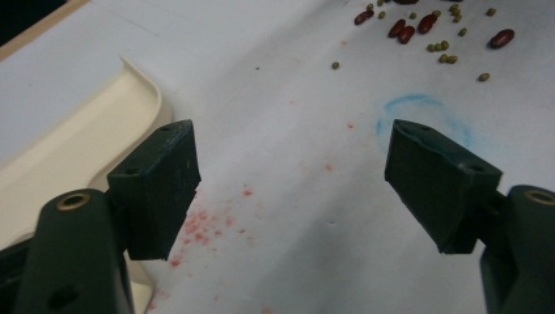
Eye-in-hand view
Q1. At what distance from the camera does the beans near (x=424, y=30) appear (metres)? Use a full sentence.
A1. The depth of the beans near (x=424, y=30) is 0.184m.

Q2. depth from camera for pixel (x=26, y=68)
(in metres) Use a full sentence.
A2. Measured from the camera, pixel (x=26, y=68) is 0.284m away.

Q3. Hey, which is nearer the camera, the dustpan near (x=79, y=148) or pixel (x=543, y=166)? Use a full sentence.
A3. In the depth comparison of the dustpan near (x=79, y=148) and pixel (x=543, y=166), the closer one is pixel (x=543, y=166).

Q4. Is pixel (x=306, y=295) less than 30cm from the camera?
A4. Yes.

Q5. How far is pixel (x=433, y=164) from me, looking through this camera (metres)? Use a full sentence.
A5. In this image, the depth of pixel (x=433, y=164) is roughly 0.081m.

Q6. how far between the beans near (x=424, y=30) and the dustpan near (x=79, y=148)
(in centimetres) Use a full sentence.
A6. The segment joining the beans near (x=424, y=30) and the dustpan near (x=79, y=148) has a length of 25.1cm.

